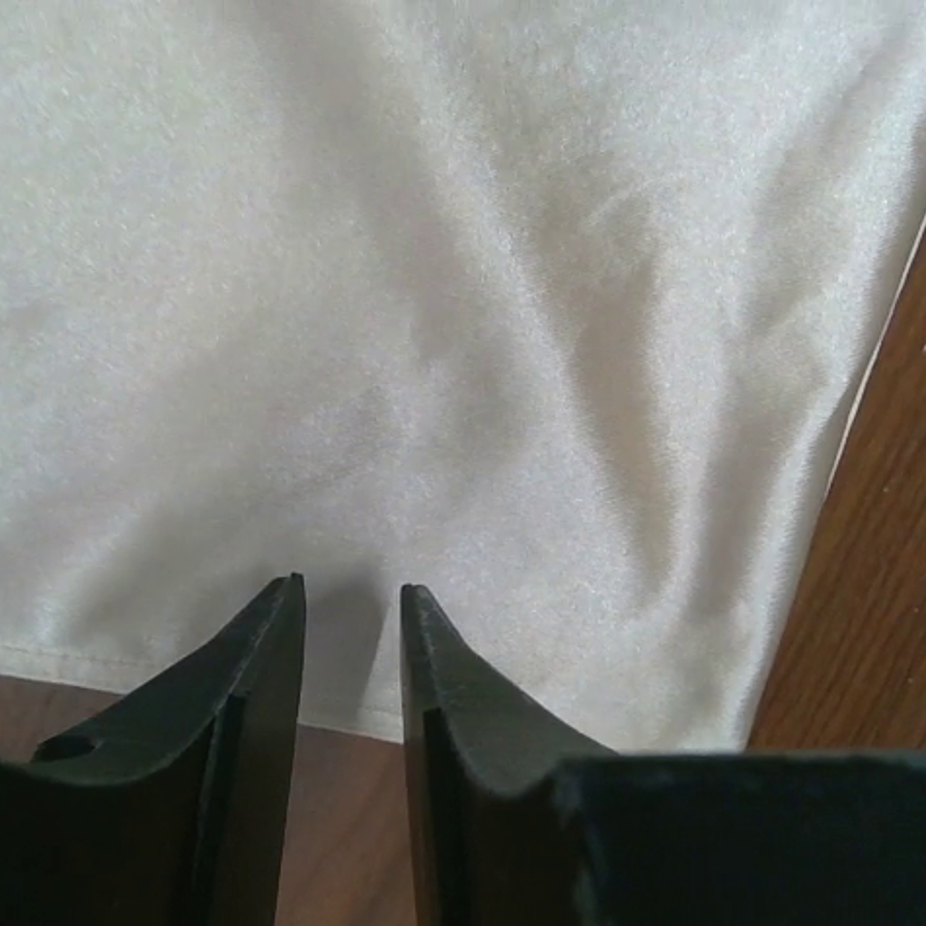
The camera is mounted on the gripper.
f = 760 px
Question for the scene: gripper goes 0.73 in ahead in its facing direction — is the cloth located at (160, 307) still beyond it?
yes

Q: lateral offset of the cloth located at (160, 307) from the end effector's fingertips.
4 cm to the left, approximately.

